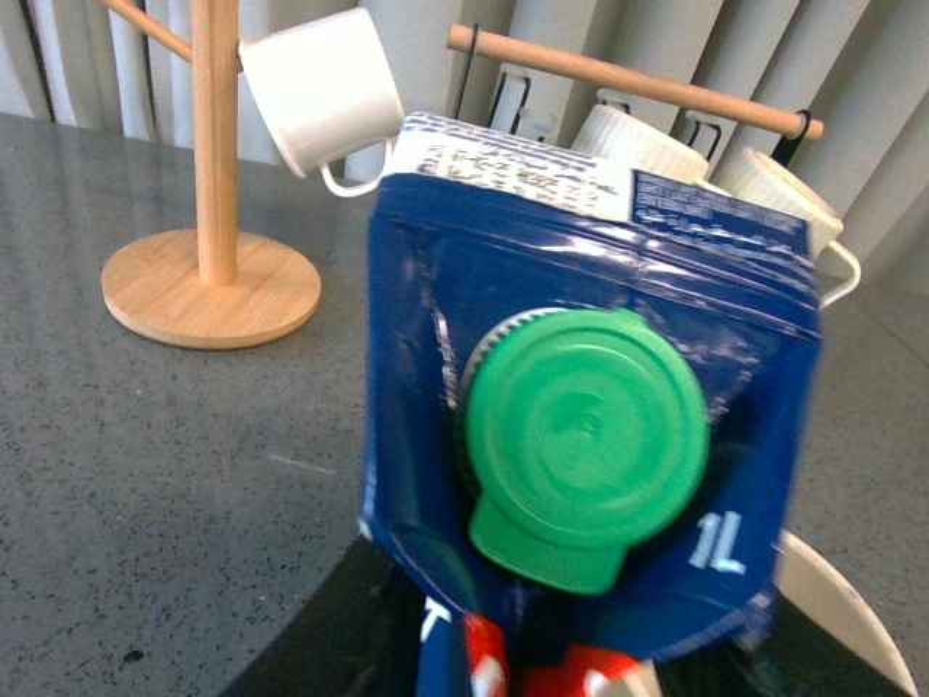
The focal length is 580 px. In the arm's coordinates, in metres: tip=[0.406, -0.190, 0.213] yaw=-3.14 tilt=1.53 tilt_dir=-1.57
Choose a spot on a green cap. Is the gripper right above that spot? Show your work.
Green cap: at (584, 449)
Going straight down, the gripper lands at: (515, 479)
Offset right in the picture ≈ -0.001 m
Offset up in the picture ≈ -0.021 m (as if seen from straight overhead; perspective puts the point's pixel above the landing spot)
Picture right, in the arm's axes = (cos(yaw), sin(yaw)) = (cos(-3.14), sin(-3.14)) = (-1.000, -0.002)
Picture up, in the arm's axes = (-sin(yaw), cos(yaw)) = (0.002, -1.000)
Move = offset right × picture right + offset up × picture up = -0.001 × (-1.000, -0.002) + (-0.021) × (0.002, -1.000) = (0.001, 0.021) m
New position = tip + move = (0.406, -0.190) + (0.001, 0.021) = (0.407, -0.169) m
Distance to move = √(0.001² + 0.021²) = 0.021 m
Lined up (within 0.02 m)? 0.021 ≥ 0.02, so no
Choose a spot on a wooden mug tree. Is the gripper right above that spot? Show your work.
Wooden mug tree: at (215, 218)
Going straight down, the gripper lands at: (515, 479)
Offset right in the picture ≈ -0.139 m
Offset up in the picture ≈ 0.250 m
Picture right, in the arm's axes = (cos(yaw), sin(yaw)) = (cos(-3.14), sin(-3.14)) = (-1.000, -0.002)
Picture up, in the arm's axes = (-sin(yaw), cos(yaw)) = (0.002, -1.000)
Move = offset right × picture right + offset up × picture up = -0.139 × (-1.000, -0.002) + 0.250 × (0.002, -1.000) = (0.140, -0.250) m
New position = tip + move = (0.406, -0.190) + (0.140, -0.250) = (0.546, -0.440) m
Distance to move = √(0.140² + (-0.250)²) = 0.287 m
Lined up (within 0.02 m)? 0.287 ≥ 0.02, so no
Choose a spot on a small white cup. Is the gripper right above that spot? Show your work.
Small white cup: at (322, 95)
Going straight down, the gripper lands at: (515, 479)
Offset right in the picture ≈ -0.085 m
Offset up in the picture ≈ 0.235 m
Picture right, in the arm's axes = (cos(yaw), sin(yaw)) = (cos(-3.14), sin(-3.14)) = (-1.000, -0.002)
Picture up, in the arm's axes = (-sin(yaw), cos(yaw)) = (0.002, -1.000)
Move = offset right × picture right + offset up × picture up = -0.085 × (-1.000, -0.002) + 0.235 × (0.002, -1.000) = (0.085, -0.235) m
New position = tip + move = (0.406, -0.190) + (0.085, -0.235) = (0.491, -0.425) m
Distance to move = √(0.085² + (-0.235)²) = 0.250 m
Lined up (within 0.02 m)? 0.250 ≥ 0.02, so no
